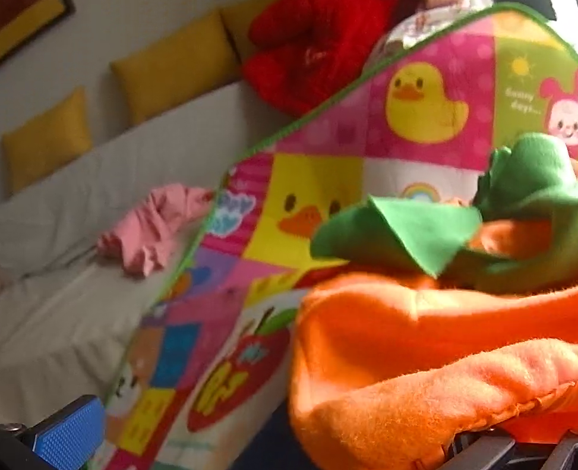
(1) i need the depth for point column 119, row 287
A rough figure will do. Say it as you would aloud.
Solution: Eighty-four centimetres.
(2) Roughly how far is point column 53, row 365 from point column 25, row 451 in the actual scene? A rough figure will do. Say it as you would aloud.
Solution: Eighty-two centimetres.
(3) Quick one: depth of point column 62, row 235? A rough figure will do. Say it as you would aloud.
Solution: One hundred twenty-nine centimetres.
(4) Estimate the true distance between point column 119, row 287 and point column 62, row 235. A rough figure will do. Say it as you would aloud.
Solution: Sixty centimetres.
